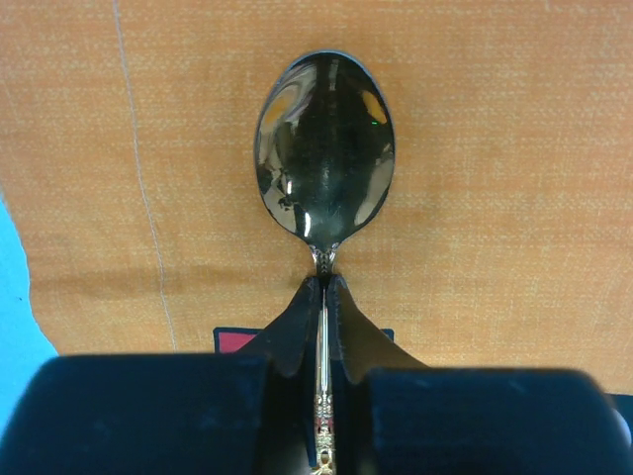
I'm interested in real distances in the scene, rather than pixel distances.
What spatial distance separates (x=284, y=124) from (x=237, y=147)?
0.067 feet

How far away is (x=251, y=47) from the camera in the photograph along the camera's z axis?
11.0cm

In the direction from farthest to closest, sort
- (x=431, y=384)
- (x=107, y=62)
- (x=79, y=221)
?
(x=79, y=221)
(x=107, y=62)
(x=431, y=384)

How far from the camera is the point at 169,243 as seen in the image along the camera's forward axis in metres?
0.138

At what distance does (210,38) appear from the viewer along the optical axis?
10.9 cm

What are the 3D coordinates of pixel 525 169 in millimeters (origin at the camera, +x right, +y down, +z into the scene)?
(67, -22, 126)

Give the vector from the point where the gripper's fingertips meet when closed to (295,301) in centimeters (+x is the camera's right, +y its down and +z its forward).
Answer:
(-0.9, 0.0, -3.4)

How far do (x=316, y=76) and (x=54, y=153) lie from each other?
0.290 feet

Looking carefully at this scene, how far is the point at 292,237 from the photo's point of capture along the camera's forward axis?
137 millimetres

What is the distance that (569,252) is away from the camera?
140 mm

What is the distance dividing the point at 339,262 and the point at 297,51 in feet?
0.234

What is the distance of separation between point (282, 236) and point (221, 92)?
0.051m

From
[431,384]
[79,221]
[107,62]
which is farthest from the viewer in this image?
[79,221]

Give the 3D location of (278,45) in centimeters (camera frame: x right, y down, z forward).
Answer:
(-1.2, -5.5, 11.0)

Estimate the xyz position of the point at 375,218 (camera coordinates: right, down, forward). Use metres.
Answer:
(0.019, -0.007, 0.134)

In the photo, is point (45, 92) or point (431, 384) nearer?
point (431, 384)

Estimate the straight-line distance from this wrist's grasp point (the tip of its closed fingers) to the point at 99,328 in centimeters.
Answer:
9.3

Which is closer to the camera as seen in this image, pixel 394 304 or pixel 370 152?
pixel 370 152

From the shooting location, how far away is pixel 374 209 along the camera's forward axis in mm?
121

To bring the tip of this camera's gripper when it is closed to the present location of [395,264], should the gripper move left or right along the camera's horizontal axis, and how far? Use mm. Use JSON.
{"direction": "right", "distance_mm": 26}

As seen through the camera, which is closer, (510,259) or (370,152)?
(370,152)

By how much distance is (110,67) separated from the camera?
0.112 metres

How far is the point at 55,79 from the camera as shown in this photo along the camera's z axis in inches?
4.48

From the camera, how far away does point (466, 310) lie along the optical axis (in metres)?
0.152

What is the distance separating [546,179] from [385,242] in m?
0.057

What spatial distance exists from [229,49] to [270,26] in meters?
0.013

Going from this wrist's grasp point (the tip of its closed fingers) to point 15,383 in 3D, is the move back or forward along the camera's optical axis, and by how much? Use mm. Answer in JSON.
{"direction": "forward", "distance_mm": 19}
